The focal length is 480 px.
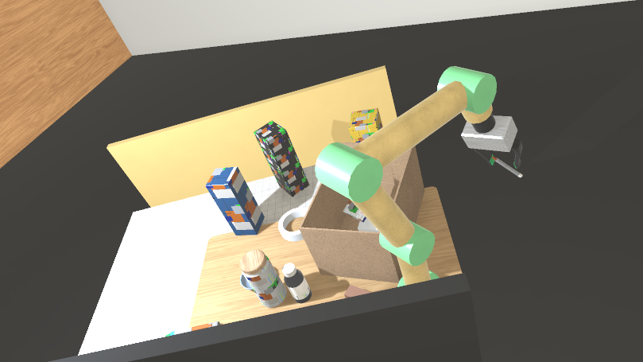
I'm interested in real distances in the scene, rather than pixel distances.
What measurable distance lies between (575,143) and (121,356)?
86.85 inches

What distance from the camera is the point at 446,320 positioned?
44.5cm

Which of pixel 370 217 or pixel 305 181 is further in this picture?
pixel 305 181

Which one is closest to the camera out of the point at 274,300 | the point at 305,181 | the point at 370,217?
the point at 370,217

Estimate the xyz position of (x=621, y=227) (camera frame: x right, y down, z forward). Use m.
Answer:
(1.135, 0.178, 1.782)

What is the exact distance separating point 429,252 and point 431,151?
1583 mm

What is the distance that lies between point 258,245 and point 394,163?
0.430 metres

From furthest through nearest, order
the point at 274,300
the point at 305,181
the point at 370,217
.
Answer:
1. the point at 305,181
2. the point at 274,300
3. the point at 370,217

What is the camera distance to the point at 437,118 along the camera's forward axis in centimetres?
80.4

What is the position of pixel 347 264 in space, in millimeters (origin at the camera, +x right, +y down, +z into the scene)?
(61, 192, 1094)

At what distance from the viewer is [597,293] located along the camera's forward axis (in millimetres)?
1623

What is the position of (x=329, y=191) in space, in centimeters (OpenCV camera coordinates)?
(2.0, 2.6, 119.0)

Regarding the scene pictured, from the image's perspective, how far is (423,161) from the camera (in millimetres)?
2389

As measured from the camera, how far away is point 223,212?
4.257 feet

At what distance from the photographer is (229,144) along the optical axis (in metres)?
1.575

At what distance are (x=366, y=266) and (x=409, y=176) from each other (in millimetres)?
240

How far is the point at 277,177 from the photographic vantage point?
1.423 metres

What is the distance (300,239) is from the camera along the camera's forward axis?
4.167 ft

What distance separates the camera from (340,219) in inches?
49.44

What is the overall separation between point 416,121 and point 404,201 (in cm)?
35.1

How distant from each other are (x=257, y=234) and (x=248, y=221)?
0.181 ft

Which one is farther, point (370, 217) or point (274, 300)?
point (274, 300)
